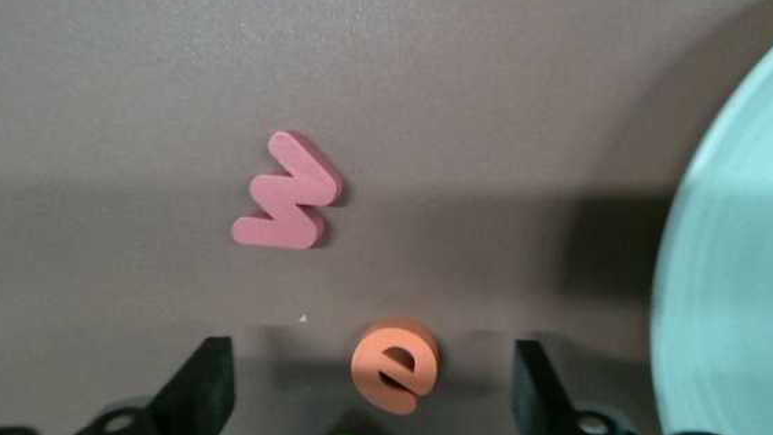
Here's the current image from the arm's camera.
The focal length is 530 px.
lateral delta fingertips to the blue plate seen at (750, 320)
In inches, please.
To be in line with the blue plate, the fingertips should slide 4 inches right.
